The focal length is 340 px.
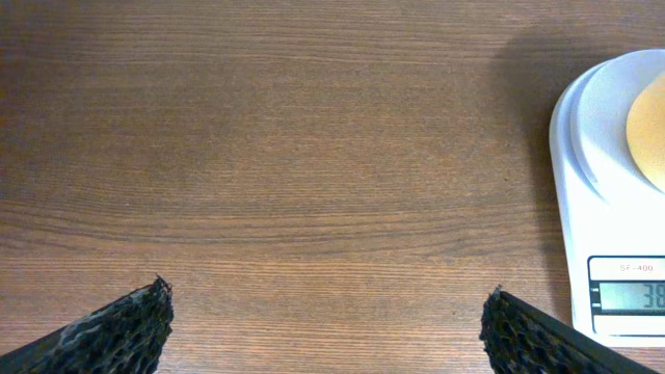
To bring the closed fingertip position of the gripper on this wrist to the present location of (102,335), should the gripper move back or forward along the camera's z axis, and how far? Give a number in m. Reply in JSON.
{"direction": "back", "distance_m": 0.028}

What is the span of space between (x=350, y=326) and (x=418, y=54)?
24.0cm

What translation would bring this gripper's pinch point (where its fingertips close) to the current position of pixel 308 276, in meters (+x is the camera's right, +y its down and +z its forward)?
(-0.019, 0.035, 0.165)

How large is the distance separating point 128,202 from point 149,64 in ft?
0.420

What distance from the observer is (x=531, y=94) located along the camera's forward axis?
0.296 m

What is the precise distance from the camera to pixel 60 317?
0.255 meters

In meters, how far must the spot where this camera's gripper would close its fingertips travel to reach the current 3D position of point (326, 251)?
0.170

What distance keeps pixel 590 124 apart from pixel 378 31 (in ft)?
0.621

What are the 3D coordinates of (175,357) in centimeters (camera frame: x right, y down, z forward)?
(-11.7, 12.6, 24.7)

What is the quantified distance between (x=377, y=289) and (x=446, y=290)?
0.172 ft

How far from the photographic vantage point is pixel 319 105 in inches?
11.62

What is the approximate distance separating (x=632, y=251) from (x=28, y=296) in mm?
453

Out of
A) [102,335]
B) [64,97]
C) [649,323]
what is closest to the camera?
[102,335]

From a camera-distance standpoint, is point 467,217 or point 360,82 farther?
point 360,82

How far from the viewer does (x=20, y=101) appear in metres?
0.299

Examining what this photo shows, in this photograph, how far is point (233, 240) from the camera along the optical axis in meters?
0.268

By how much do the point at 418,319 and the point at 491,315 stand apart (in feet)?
0.549

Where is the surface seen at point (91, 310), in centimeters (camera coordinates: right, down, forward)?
(-18.5, 9.4, 25.6)

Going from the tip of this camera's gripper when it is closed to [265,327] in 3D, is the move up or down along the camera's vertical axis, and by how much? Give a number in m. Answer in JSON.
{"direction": "down", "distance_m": 0.071}

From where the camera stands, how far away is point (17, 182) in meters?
0.281

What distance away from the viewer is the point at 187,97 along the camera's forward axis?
0.298m

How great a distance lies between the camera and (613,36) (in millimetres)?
308

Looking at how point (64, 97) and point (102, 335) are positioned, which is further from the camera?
point (64, 97)

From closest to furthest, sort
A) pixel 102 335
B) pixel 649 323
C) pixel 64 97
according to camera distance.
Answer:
pixel 102 335 < pixel 649 323 < pixel 64 97

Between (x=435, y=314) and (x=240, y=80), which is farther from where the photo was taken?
(x=240, y=80)

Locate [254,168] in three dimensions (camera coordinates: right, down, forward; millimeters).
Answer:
(-66, -16, 282)

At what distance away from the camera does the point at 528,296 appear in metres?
0.255
